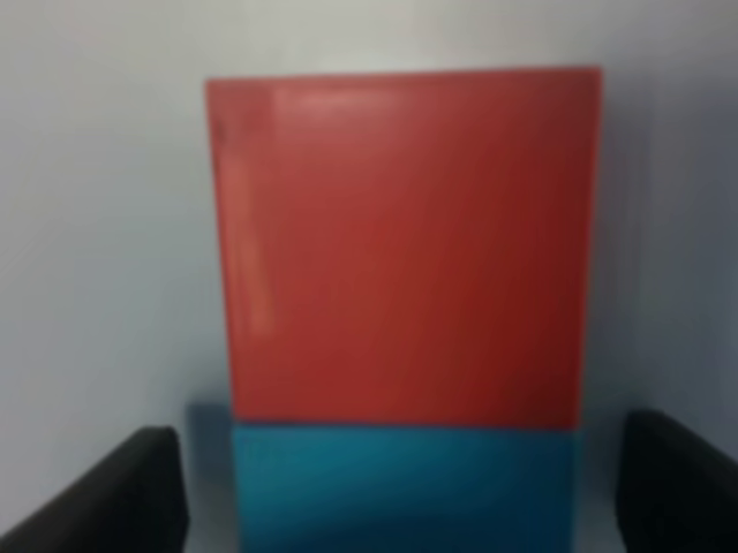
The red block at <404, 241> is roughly 5 cm across.
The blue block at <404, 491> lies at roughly 10 cm from the camera.
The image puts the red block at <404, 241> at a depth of 9 cm.
